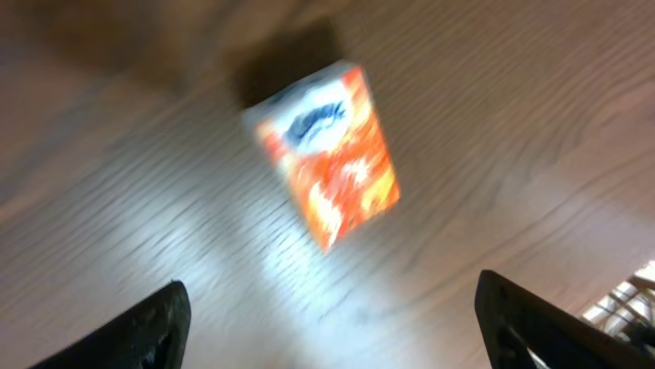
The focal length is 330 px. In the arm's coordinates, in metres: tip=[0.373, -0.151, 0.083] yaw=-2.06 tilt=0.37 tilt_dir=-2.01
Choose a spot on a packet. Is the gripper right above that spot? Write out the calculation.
Packet: pixel (314, 127)
Spot straight below the gripper: (260, 182)
Error right in the picture ≈ 0.020 m
Error up in the picture ≈ 0.035 m
Picture right, in the arm's axes = (cos(yaw), sin(yaw)) = (cos(-2.06), sin(-2.06)) = (-0.470, -0.883)
Picture up, in the arm's axes = (-sin(yaw), cos(yaw)) = (0.883, -0.470)
Move = error right · picture right + error up · picture up = 0.020 · (-0.470, -0.883) + 0.035 · (0.883, -0.470) = (0.022, -0.034) m
Target = tip + move = (0.373, -0.151) + (0.022, -0.034) = (0.395, -0.185) m
Length of the move = √(0.022² + (-0.034)²) = 0.040 m
Lined up (within 0.02 m)? 0.040 ≥ 0.02, so no
